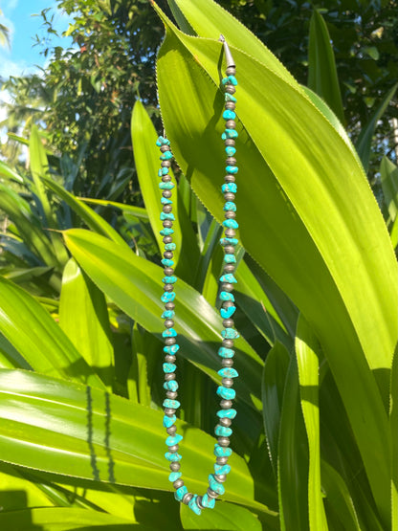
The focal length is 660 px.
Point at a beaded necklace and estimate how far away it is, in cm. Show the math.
Position in the image: (225, 311)
Edges: (198, 514), (221, 35)
Span in the image = √((221 - 198)² + (514 - 35)²) = 480 px
Actual span ≈ 25.5 cm
Depth = focal length · actual span / span in the image = 660 · 25.5 / 480 = 35.1 cm
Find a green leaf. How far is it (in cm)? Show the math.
Position in the image: (311, 417)
Edges: (301, 316), (319, 530)
Span in the image = √((319 - 301)² + (530 - 316)²) = 215 px
Actual span ≈ 12.6 cm
Depth = focal length · actual span / span in the image = 660 · 12.6 / 215 = 38.7 cm
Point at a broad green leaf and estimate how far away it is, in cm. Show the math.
Position in the image: (288, 222)
Edges: (165, 23), (387, 517)
Span in the image = √((387 - 165)² + (517 - 23)²) = 542 px
Actual span ≈ 28.8 cm
Depth = focal length · actual span / span in the image = 660 · 28.8 / 542 = 35.1 cm
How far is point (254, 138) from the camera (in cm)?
33.7
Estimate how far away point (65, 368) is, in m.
0.521
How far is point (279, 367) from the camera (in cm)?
47.4
